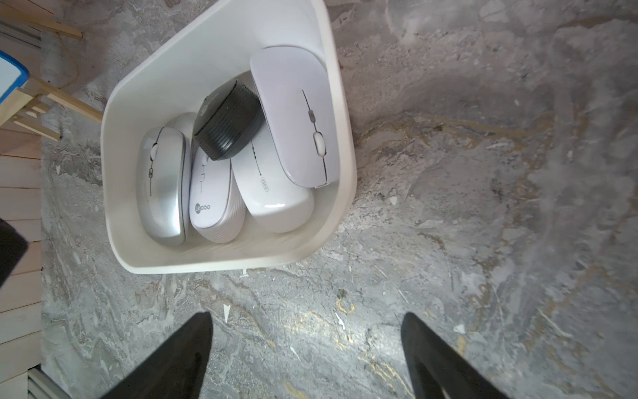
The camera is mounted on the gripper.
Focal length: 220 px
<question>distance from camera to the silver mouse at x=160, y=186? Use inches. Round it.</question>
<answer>9 in, roughly.</answer>
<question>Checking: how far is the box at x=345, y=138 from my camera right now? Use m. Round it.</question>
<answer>Depth: 0.11 m.</answer>
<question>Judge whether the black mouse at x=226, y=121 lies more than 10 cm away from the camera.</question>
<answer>Yes</answer>
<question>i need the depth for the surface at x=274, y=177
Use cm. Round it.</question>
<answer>It's roughly 18 cm from the lens.</answer>
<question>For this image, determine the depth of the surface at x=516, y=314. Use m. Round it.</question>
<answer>Maybe 0.13 m.</answer>
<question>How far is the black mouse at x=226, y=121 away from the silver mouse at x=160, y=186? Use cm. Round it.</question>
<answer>Around 12 cm, point to point.</answer>
